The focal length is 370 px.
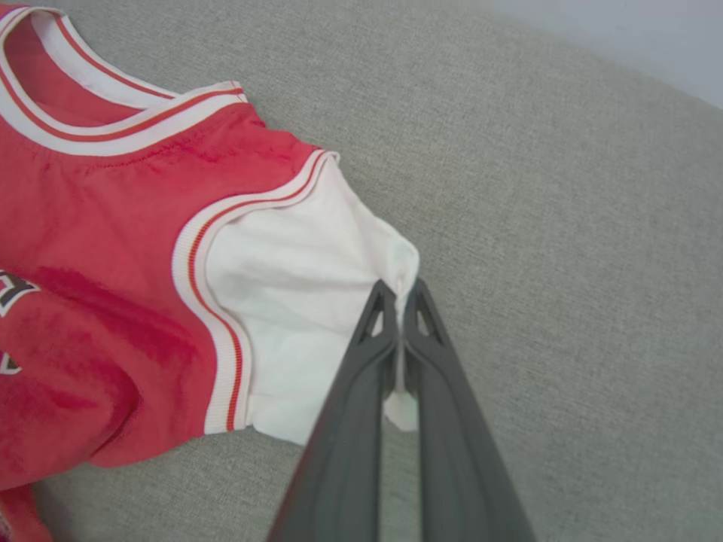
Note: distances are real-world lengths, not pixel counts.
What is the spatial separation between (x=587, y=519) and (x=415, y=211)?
18.0cm

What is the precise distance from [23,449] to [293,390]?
0.106m

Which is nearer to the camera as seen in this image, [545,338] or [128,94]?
[545,338]

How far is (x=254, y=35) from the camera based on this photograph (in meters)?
0.239

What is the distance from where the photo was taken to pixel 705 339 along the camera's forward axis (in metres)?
0.196

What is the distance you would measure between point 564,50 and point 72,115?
13.14 inches

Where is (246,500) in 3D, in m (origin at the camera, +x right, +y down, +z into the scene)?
(-0.052, 0.104, 0.169)

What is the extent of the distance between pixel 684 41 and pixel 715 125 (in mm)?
162

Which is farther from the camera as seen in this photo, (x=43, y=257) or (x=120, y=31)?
(x=120, y=31)

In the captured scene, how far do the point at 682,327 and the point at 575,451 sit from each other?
102 mm

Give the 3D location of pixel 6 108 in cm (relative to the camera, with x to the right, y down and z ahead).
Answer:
(-19.1, -8.8, 20.3)

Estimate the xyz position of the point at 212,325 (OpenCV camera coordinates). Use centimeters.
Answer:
(-6.7, 2.4, 17.1)

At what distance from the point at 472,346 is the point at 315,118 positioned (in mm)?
159

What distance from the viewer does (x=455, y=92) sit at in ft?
0.770

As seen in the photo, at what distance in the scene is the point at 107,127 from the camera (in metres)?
0.202

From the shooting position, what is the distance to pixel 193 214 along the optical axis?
0.175 metres

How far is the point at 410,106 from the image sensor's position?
22.8 centimetres

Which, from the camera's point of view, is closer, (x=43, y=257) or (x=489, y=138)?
(x=43, y=257)

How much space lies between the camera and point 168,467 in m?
0.173

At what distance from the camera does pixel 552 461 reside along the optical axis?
173 millimetres

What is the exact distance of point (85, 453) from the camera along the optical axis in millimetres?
157
